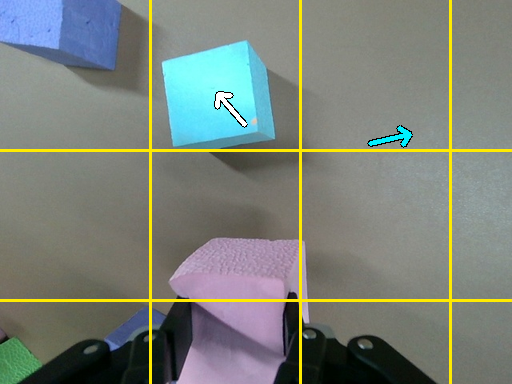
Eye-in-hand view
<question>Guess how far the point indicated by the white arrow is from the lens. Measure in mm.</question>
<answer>201</answer>
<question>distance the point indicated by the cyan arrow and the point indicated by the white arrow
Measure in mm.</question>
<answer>143</answer>
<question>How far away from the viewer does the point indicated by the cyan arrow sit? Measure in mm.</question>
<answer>230</answer>
